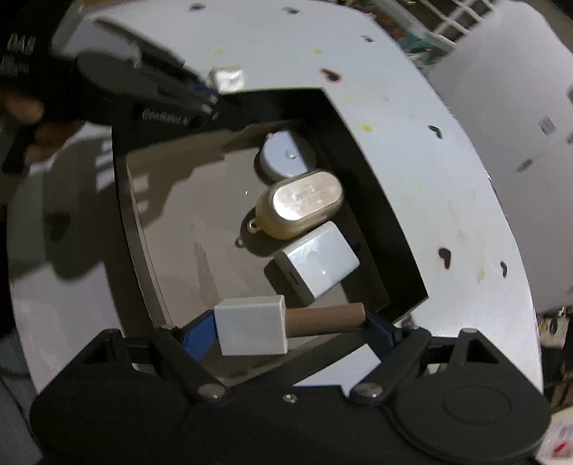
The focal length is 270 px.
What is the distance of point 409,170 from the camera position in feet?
1.024

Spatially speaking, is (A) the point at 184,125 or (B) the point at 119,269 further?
(B) the point at 119,269

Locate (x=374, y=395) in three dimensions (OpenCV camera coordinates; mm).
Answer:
(19, 35, 53)

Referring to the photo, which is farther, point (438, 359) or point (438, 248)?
point (438, 248)

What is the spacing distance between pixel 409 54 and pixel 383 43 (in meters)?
0.480

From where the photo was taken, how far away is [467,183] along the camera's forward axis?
359mm

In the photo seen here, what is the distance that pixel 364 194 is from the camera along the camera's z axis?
0.206 metres

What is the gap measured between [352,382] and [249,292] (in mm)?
122

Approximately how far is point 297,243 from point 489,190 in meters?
0.415

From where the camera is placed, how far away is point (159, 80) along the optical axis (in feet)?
0.357

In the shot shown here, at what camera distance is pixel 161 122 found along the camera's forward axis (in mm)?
119

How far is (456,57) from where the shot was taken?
722mm

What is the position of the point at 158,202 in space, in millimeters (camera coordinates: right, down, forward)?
(-110, -37, 198)

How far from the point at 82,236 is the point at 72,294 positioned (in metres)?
0.049

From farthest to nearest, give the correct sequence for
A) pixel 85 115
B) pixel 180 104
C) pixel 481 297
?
pixel 481 297 → pixel 180 104 → pixel 85 115

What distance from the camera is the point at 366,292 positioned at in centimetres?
23.3

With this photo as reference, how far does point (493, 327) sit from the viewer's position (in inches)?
11.69

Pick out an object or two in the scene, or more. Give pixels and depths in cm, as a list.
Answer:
- grey round disc (286, 155): 23.0 cm
- white cube (318, 262): 20.0 cm
- beige oval case (304, 204): 19.6 cm
